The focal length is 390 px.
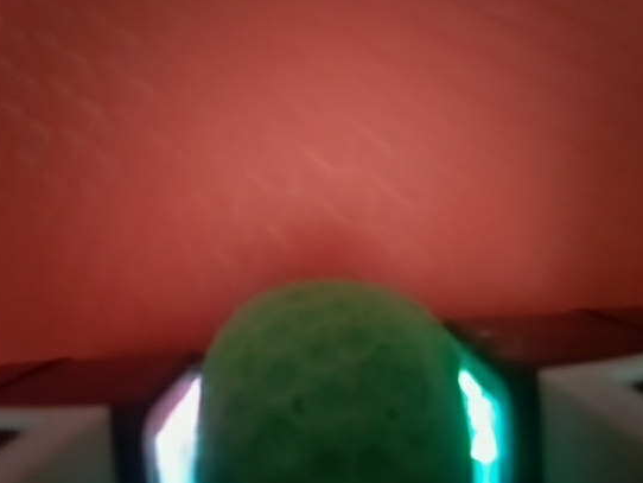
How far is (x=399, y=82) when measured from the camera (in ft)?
0.26

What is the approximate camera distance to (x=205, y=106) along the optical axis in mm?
80

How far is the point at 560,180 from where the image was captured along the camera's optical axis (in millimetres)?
80

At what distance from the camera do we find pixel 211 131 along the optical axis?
81 mm

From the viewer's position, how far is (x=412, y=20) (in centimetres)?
7.8

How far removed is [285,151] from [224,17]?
3.0cm

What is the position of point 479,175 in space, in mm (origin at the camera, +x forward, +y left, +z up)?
(80, -33, 14)

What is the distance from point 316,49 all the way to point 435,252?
0.159ft

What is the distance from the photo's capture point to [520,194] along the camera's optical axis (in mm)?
80

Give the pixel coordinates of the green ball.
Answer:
[326,407]

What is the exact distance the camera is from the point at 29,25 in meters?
0.08

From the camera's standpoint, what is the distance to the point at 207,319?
81mm

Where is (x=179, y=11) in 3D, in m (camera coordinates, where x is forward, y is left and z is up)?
(0.078, 0.029, 0.047)

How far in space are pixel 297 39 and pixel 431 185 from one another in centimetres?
4.1

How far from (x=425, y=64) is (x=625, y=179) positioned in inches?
1.96
